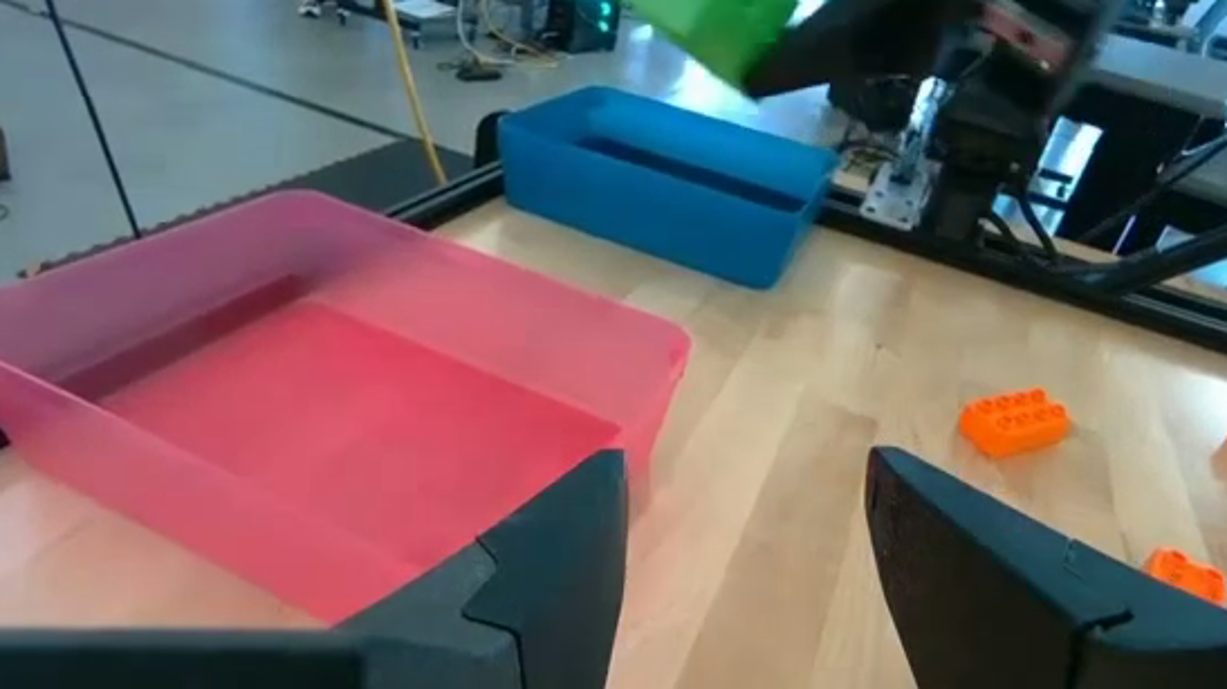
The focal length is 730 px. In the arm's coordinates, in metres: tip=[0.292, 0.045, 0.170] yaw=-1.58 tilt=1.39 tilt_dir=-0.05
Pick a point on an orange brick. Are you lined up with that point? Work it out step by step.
Orange brick: pixel (1203, 573)
Going straight down, the gripper lands: below the image
Error right in the image ~ 0.277 m
Error up in the image ~ 0.162 m
Image right, in the arm's axes = (cos(yaw), sin(yaw)) = (cos(-1.58), sin(-1.58)) = (-0.009, -1.000)
Image up, in the arm's axes = (-sin(yaw), cos(yaw)) = (1.000, -0.009)
Move = error right * image right + error up * image up = 0.277 * (-0.009, -1.000) + 0.162 * (1.000, -0.009) = (0.160, -0.278) m
Target = tip + move = (0.292, 0.045) + (0.160, -0.278) = (0.452, -0.233) m
Length of the move = sqrt(0.160**2 + (-0.278)**2) = 0.321 m
Lined up (within 0.02 m)? 0.321 >= 0.02, so no
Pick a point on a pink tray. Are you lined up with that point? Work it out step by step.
Pink tray: pixel (306, 382)
Going straight down, the gripper lands: below the image
Error right in the image ~ -0.175 m
Error up in the image ~ 0.238 m
Image right, in the arm's axes = (cos(yaw), sin(yaw)) = (cos(-1.58), sin(-1.58)) = (-0.009, -1.000)
Image up, in the arm's axes = (-sin(yaw), cos(yaw)) = (1.000, -0.009)
Move = error right * image right + error up * image up = -0.175 * (-0.009, -1.000) + 0.238 * (1.000, -0.009) = (0.240, 0.173) m
Target = tip + move = (0.292, 0.045) + (0.240, 0.173) = (0.532, 0.218) m
Length of the move = sqrt(0.240**2 + 0.173**2) = 0.296 m
Lined up (within 0.02 m)? 0.296 >= 0.02, so no
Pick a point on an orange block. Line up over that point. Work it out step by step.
Orange block: pixel (1015, 423)
Going straight down, the gripper lands: below the image
Error right in the image ~ 0.226 m
Error up in the image ~ 0.273 m
Image right, in the arm's axes = (cos(yaw), sin(yaw)) = (cos(-1.58), sin(-1.58)) = (-0.009, -1.000)
Image up, in the arm's axes = (-sin(yaw), cos(yaw)) = (1.000, -0.009)
Move = error right * image right + error up * image up = 0.226 * (-0.009, -1.000) + 0.273 * (1.000, -0.009) = (0.271, -0.228) m
Target = tip + move = (0.292, 0.045) + (0.271, -0.228) = (0.563, -0.183) m
Length of the move = sqrt(0.271**2 + (-0.228)**2) = 0.354 m
Lined up before moving (within 0.02 m)? 0.354 >= 0.02, so no
